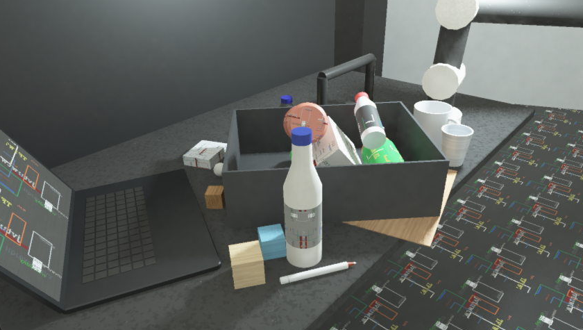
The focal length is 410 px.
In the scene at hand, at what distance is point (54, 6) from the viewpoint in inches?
35.42

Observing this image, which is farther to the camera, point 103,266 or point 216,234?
point 216,234

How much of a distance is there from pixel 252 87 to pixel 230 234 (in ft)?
2.506

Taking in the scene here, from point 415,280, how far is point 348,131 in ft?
3.326

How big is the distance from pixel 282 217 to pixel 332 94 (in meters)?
0.739

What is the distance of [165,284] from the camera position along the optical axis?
0.646m

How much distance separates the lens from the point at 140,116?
44.60 inches

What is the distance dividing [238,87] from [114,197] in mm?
631

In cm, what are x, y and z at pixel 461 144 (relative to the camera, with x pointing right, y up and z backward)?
(37.6, 4.6, -91.1)

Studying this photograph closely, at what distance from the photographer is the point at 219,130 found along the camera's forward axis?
1.166 m

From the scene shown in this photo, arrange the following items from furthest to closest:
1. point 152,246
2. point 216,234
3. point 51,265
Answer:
point 216,234 > point 152,246 > point 51,265

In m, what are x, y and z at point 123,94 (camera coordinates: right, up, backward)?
(-0.440, 0.185, -1.076)

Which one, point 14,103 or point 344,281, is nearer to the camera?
point 344,281

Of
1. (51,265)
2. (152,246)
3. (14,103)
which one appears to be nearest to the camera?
(51,265)

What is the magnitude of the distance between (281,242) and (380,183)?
0.683 ft

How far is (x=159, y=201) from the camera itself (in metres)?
0.836

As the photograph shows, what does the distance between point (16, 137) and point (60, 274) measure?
44.6 centimetres

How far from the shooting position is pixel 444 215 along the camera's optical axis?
2.145m

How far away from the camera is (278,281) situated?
64.9 centimetres

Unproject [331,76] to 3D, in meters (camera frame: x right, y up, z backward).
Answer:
(0.101, 0.226, -1.044)

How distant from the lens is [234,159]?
2.942 ft

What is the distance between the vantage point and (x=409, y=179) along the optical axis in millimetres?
738
